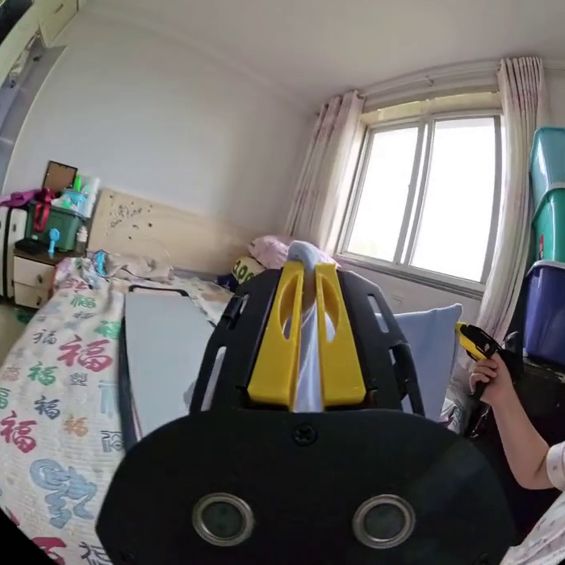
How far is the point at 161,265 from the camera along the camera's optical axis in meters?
3.208

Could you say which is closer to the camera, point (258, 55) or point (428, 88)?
point (428, 88)

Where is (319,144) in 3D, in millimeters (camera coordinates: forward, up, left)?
(3732, 2595, -653)

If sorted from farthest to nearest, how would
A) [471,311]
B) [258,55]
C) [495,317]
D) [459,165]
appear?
1. [258,55]
2. [459,165]
3. [471,311]
4. [495,317]

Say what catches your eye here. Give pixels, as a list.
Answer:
- bed (41, 387)

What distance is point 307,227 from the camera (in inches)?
154.08

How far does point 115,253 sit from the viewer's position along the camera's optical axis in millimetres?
2971

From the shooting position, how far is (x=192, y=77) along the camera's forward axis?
9.240 feet

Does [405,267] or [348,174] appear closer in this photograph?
[405,267]

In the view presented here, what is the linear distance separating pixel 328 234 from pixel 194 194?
238.7cm

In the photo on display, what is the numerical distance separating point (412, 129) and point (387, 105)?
644mm

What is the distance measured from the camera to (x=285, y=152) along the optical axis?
415.7 centimetres

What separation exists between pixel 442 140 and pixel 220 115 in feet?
12.504

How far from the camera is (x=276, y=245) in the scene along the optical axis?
3313mm

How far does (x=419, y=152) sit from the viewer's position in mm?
2730

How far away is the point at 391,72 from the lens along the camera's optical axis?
7.942ft

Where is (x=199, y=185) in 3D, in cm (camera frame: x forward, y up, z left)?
(354.3, 162.6, 146.3)

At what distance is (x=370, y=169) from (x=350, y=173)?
0.383 meters
